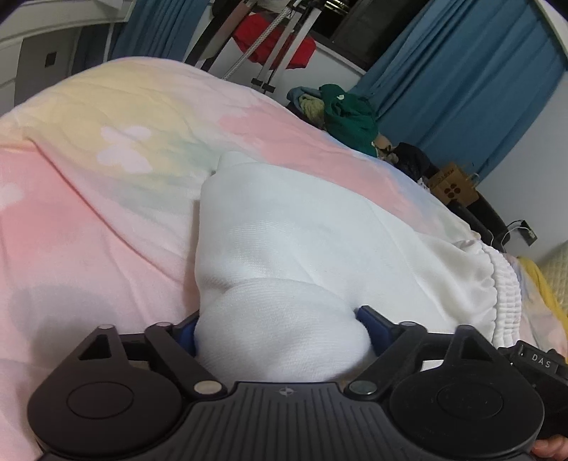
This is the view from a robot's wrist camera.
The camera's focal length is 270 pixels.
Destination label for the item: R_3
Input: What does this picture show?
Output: A black gripper is at a bundled white cloth on a bed with a pastel cover, with blue curtains in the background.
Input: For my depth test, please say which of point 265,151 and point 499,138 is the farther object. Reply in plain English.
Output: My answer is point 499,138.
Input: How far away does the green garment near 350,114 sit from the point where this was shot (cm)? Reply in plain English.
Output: About 119.0 centimeters from the camera.
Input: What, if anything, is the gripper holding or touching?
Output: The gripper is touching a bundled white cloth.
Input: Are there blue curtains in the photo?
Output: Yes, there are blue curtains in the background.
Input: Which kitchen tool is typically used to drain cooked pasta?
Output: A colander
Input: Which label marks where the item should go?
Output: The item should go to R_3.
